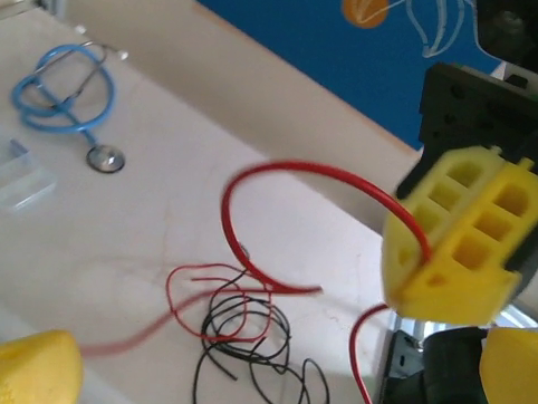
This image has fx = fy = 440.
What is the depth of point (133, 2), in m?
0.70
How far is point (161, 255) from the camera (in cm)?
50.9
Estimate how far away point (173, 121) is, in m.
0.66
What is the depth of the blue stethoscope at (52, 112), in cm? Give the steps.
True size ≈ 11.7 cm
Opposite edges: (20, 116), (113, 105)
Apparent size = sqrt((113 - 20)^2 + (116 - 105)^2) = 94 px
Depth = focal length * true size / apparent size = 440 * 11.7 / 94 = 54.8 cm
